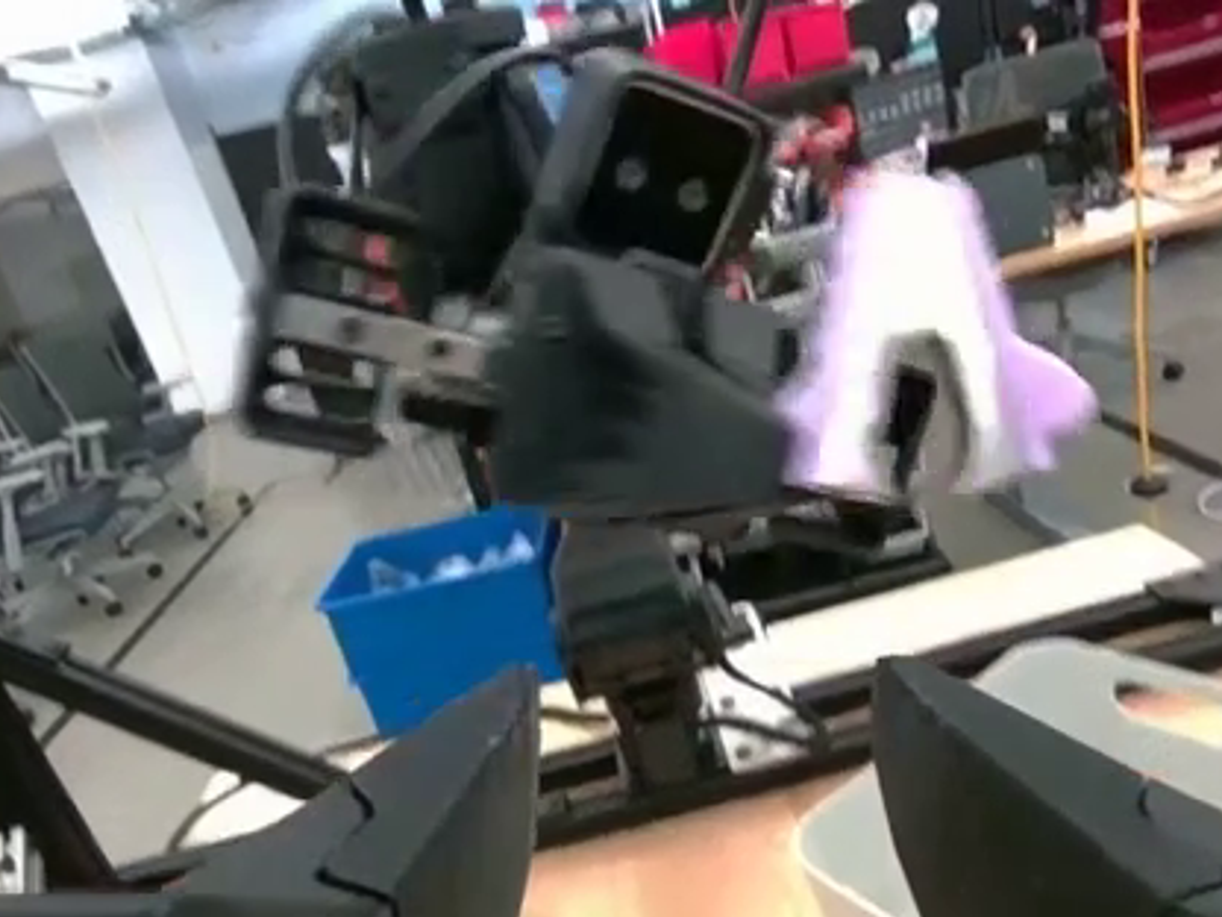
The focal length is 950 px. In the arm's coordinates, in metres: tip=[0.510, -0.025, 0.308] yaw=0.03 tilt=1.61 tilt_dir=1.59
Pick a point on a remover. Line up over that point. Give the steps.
Remover: at (917, 371)
Where the gripper would land: below the image
Offset right in the image ≈ 0.045 m
Offset up in the image ≈ 0.053 m
Image right, in the arm's axes = (cos(yaw), sin(yaw)) = (cos(0.03), sin(0.03)) = (1.000, 0.030)
Image up, in the arm's axes = (-sin(yaw), cos(yaw)) = (-0.030, 1.000)
Move = offset right × image right + offset up × image up = 0.045 × (1.000, 0.030) + 0.053 × (-0.030, 1.000) = (0.043, 0.054) m
Target = tip + move = (0.510, -0.025) + (0.043, 0.054) = (0.553, 0.029) m
Length of the move = √(0.043² + 0.054²) = 0.069 m
Lined up before moving (within 0.02 m)? 0.069 ≥ 0.02, so no
